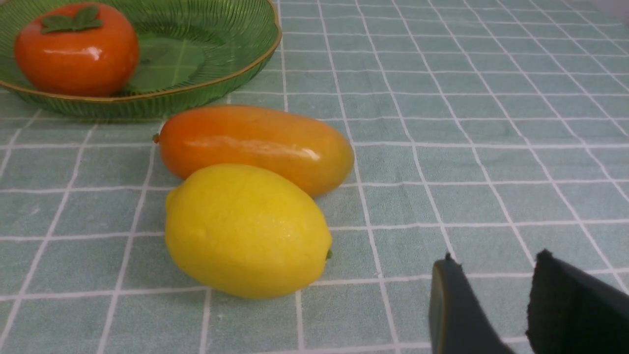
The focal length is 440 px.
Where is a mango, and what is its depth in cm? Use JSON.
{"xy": [256, 148], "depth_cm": 25.2}
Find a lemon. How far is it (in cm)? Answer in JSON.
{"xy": [245, 230], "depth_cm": 20.2}
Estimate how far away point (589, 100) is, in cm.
41.5
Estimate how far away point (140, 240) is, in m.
0.266
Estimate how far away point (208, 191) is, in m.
0.212
